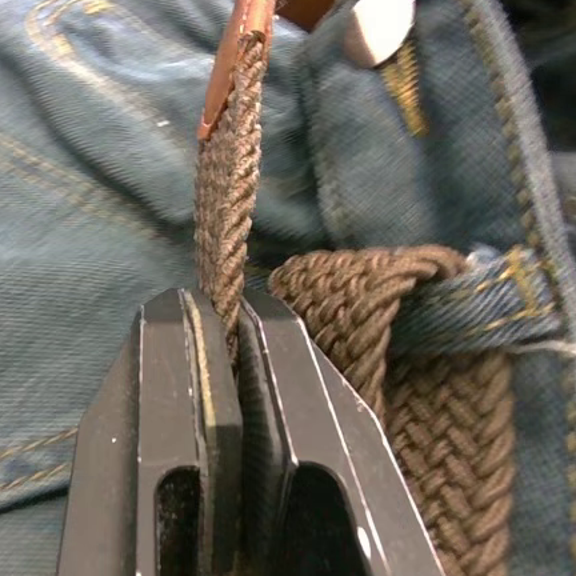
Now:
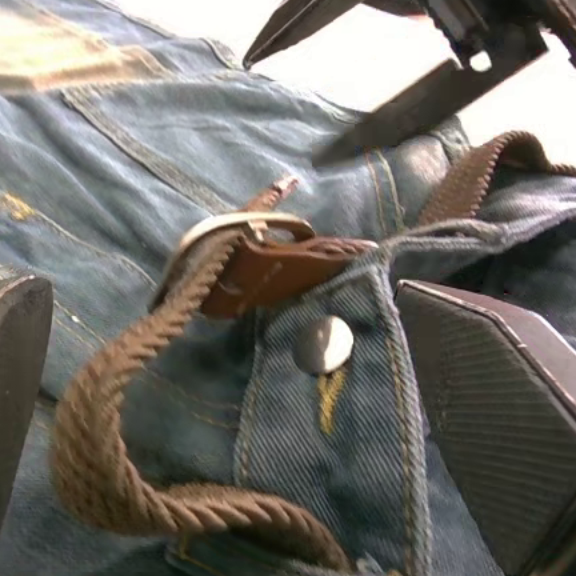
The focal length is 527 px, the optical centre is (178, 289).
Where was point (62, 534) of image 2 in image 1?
hidden
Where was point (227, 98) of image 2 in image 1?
out of view
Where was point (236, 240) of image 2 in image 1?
moved
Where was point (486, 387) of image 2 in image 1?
on the gripper
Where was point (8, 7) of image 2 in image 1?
out of view
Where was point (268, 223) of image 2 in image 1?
moved
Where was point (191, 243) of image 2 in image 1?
moved
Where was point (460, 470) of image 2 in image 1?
on the gripper
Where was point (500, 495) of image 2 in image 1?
on the gripper
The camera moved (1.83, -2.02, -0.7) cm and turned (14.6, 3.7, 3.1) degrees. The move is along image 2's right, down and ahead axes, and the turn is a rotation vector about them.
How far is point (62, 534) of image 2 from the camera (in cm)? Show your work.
Same point in image 1: hidden, so can't triangulate
Estimated depth ≈ 13.7 cm
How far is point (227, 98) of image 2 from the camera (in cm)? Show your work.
Same point in image 1: out of view, so can't triangulate
Estimated depth ≈ 34.7 cm
